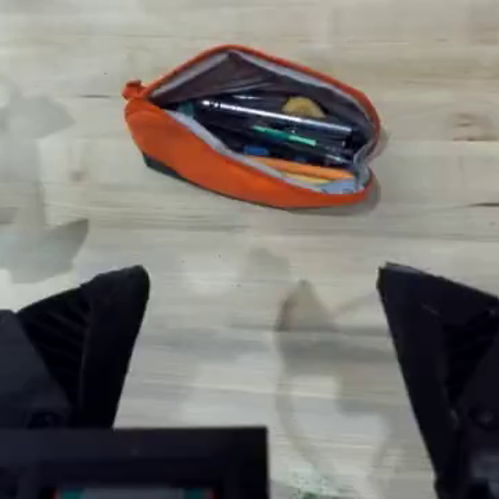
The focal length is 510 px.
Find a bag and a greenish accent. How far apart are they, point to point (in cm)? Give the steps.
Bag: pixel (187, 153), depth ≈ 43.6 cm
Greenish accent: pixel (291, 137), depth ≈ 44.7 cm
Gap in the image plane ≈ 9.1 cm
Depth gap = 44.7 - 43.6 = 1.1 cm
Total distance = √(gap in the image plane² + depth gap²) = √(9.1² + 1.1²) = 9.2 cm
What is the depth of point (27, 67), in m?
0.537
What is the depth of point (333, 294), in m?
0.461
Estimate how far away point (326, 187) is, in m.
0.422
